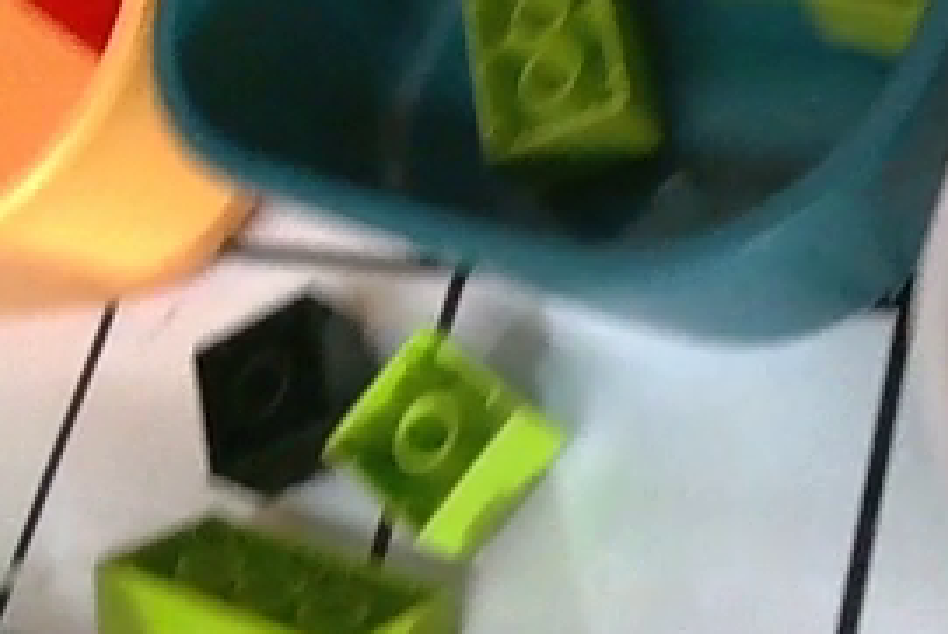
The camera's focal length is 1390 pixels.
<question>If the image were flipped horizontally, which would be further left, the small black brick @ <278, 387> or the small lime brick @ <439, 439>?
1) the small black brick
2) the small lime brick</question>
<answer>2) the small lime brick</answer>
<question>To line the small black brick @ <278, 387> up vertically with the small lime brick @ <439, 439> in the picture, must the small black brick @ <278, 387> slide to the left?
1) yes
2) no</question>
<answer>2) no</answer>
